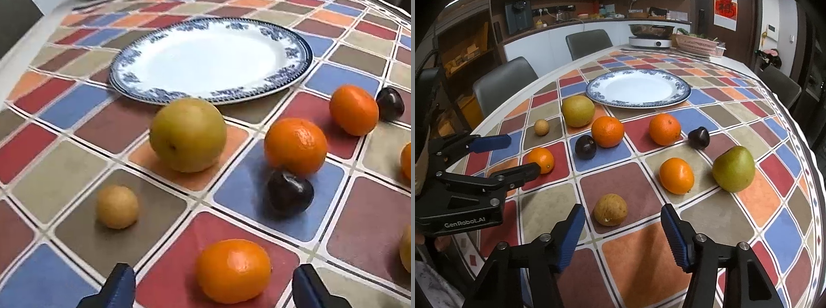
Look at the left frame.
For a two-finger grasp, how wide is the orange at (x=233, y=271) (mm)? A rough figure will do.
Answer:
36 mm
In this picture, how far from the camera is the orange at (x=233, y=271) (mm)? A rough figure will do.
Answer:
Approximately 127 mm.
